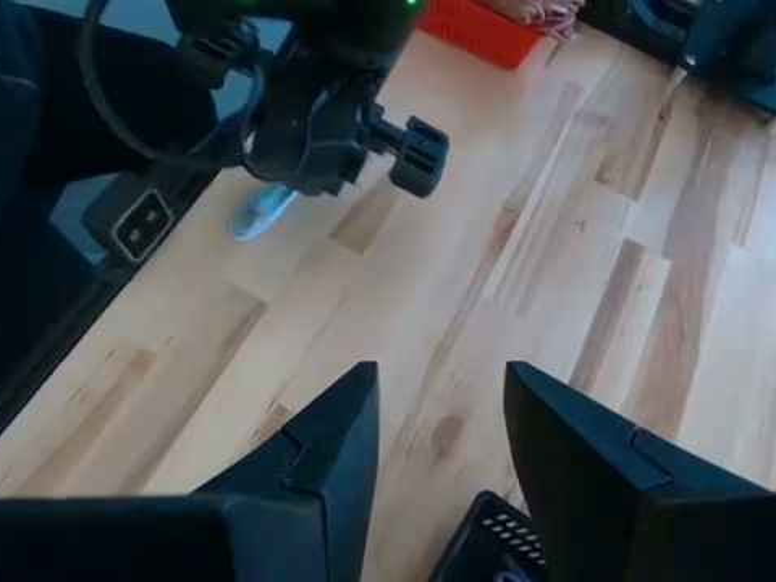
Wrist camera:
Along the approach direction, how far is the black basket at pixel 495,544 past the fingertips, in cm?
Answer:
15.7 cm
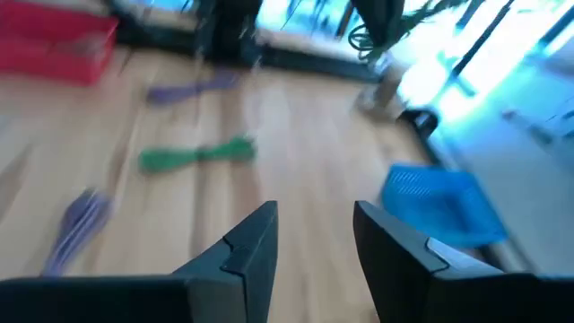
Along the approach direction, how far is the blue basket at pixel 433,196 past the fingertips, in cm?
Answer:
32.9 cm
